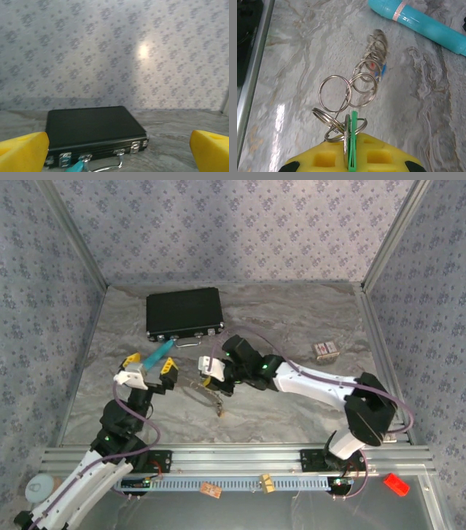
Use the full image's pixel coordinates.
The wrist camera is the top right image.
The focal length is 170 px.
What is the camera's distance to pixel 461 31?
335 mm

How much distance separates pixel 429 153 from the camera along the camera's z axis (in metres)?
0.237

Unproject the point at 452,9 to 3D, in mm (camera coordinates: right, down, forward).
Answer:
(226, -171, 362)

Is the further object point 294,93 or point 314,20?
point 314,20

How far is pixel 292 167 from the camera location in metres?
0.062

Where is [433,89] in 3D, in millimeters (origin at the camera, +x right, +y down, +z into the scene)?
(138, 5, 279)

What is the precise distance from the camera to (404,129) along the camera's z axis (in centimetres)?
25.0

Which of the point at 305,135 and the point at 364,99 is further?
the point at 364,99

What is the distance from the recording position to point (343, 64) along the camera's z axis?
29.2 cm

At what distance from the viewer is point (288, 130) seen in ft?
0.794

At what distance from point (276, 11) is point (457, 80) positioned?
0.375 meters

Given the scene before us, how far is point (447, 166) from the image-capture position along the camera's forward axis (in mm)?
231

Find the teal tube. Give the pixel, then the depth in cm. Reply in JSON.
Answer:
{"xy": [417, 18], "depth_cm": 30.1}

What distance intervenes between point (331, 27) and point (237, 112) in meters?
0.220

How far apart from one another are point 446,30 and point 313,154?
317 millimetres

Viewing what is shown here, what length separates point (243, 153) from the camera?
22.7 centimetres

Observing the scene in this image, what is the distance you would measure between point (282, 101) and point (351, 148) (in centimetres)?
21.7

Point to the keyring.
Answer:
(335, 93)

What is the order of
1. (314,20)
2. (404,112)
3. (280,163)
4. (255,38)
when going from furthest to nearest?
(314,20) → (255,38) → (404,112) → (280,163)
